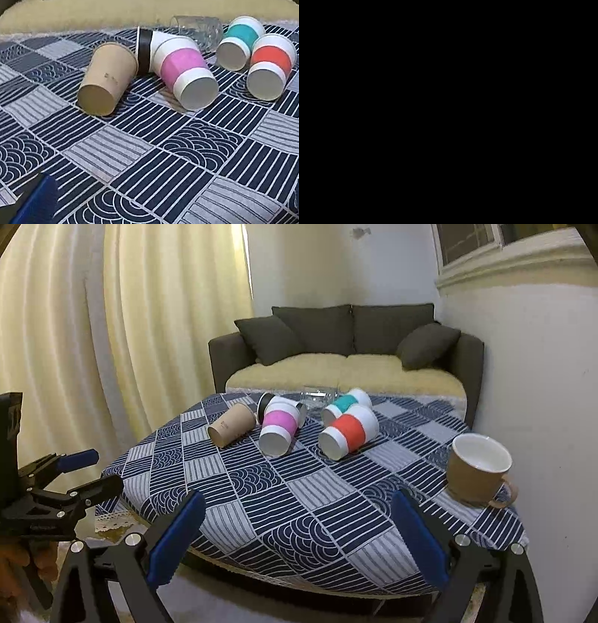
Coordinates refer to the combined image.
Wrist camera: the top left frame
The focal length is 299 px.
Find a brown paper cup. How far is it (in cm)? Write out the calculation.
Pixel: (108, 79)
Edges: (86, 71), (127, 88)
Apparent span = √((127 - 86)² + (88 - 71)²) = 44 px
True span ≈ 5.6 cm
Distance = focal length · true span / apparent span = 299 · 5.6 / 44 = 38.1 cm
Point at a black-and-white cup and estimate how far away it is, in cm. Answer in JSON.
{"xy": [147, 52], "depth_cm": 43.1}
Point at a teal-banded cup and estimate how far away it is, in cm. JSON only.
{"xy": [239, 41], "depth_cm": 46.5}
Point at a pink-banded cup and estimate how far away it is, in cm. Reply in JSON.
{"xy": [185, 72], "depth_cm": 36.9}
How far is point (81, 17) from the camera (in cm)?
89.3
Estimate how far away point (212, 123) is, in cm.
36.6
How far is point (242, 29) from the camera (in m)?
0.491
